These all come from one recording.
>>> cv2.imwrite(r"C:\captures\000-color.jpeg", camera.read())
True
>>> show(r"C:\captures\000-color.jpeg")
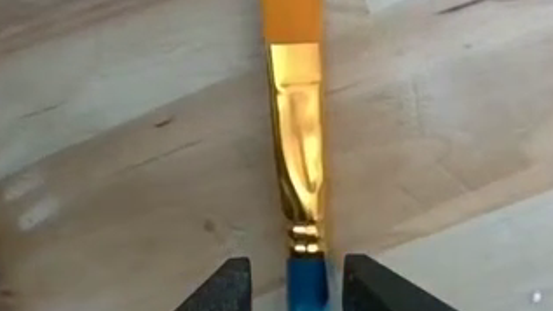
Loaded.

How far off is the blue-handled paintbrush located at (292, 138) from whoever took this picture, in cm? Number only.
10.2
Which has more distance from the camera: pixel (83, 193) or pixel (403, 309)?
pixel (83, 193)
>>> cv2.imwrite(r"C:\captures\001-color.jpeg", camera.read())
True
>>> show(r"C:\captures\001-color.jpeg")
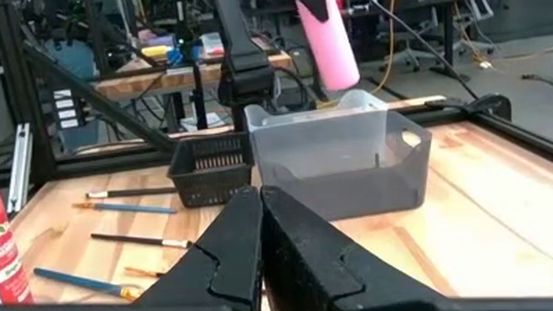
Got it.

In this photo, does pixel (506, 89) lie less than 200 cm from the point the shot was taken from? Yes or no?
No.
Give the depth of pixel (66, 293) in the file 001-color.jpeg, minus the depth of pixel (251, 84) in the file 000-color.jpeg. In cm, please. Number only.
33.1
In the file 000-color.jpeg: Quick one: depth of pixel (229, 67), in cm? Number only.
10.3
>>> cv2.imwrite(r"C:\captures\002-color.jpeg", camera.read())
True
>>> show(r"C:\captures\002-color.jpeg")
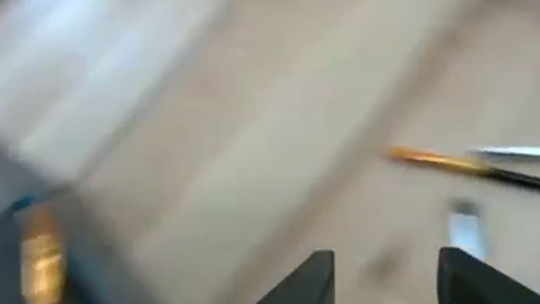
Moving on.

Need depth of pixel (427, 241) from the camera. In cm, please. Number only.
20.5
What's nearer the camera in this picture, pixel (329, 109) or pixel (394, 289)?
pixel (394, 289)
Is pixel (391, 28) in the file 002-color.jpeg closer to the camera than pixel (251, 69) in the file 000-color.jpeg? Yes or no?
No.
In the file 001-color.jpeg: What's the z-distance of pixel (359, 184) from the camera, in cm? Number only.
51.1
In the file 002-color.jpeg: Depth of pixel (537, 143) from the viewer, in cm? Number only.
20.6
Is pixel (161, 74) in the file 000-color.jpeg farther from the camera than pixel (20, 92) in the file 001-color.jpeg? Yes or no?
No.
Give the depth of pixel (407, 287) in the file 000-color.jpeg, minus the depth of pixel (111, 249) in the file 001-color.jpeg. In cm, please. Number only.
-42.2
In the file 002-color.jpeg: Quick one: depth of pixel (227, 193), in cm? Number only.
23.6
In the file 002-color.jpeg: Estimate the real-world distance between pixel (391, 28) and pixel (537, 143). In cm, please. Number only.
8.8
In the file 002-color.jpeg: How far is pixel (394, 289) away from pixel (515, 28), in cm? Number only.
13.4
